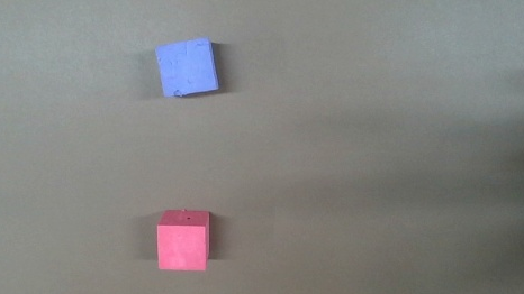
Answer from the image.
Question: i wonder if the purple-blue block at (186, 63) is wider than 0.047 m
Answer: yes

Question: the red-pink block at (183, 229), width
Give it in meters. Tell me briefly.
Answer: Something like 0.063 m.

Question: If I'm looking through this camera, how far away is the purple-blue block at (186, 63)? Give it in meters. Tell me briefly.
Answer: Estimated at 0.495 m.

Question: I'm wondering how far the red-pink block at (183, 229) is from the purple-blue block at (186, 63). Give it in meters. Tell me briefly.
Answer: Around 0.199 m, point to point.

